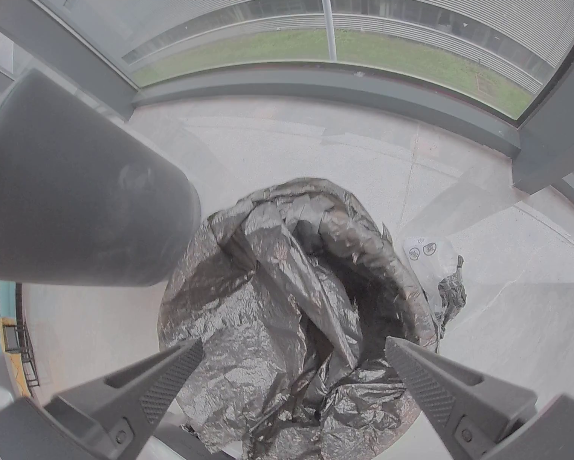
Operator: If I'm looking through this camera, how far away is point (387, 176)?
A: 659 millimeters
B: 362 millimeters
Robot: B: 362 millimeters
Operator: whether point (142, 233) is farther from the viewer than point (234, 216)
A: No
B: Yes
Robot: B: Yes
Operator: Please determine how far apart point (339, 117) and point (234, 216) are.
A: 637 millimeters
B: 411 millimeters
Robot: B: 411 millimeters
